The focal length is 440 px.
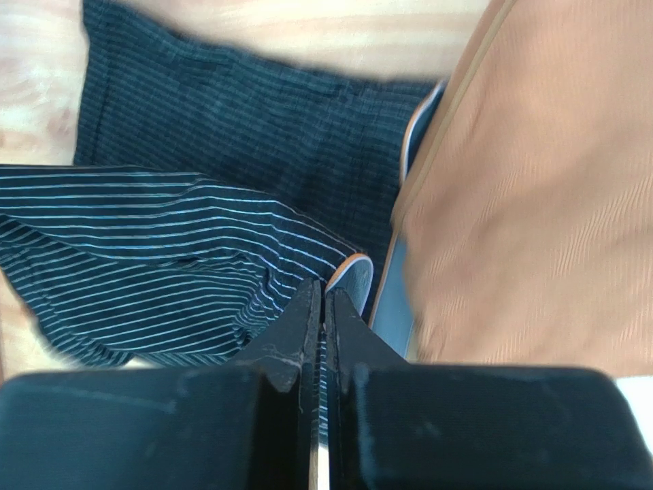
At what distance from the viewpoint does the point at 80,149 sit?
30.5cm

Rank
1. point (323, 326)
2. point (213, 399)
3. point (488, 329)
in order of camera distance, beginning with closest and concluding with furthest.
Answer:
point (213, 399)
point (323, 326)
point (488, 329)

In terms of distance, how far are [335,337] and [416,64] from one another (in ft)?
0.53

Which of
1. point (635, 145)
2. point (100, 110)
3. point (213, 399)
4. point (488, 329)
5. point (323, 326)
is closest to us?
point (213, 399)

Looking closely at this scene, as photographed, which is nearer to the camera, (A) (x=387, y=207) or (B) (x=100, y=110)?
(A) (x=387, y=207)

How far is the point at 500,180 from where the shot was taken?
0.20 m

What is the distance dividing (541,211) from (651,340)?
0.07m

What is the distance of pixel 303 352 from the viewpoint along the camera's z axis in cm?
8.6

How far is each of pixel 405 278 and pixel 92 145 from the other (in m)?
0.23

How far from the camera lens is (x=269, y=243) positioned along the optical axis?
7.09 inches

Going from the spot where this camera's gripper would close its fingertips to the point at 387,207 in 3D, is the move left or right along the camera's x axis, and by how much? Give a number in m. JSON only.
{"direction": "right", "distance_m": 0.030}

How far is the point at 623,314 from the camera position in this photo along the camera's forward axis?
0.19 metres

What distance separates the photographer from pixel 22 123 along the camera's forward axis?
326 mm

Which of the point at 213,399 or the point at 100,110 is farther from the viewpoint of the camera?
the point at 100,110

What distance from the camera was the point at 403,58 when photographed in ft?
0.69

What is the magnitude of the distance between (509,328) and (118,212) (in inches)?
7.55

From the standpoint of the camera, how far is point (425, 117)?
201 mm

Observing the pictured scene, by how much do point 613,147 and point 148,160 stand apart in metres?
0.26

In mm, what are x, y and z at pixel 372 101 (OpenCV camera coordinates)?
(23, -71, 215)

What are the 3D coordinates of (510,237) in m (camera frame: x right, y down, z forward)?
(0.084, -0.003, 0.198)

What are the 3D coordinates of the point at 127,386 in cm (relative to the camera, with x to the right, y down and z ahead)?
(-1.5, 1.1, 3.4)

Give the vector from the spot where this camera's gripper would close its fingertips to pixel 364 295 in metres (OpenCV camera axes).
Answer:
(0.014, 0.002, 0.015)

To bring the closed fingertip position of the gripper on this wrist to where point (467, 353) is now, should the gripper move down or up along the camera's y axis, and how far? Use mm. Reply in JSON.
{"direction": "down", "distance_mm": 37}

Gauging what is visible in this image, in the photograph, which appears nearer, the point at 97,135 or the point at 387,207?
the point at 387,207

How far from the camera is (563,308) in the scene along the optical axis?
19.9 cm

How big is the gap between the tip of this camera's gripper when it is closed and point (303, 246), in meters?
0.02

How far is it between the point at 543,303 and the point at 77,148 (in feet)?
1.01
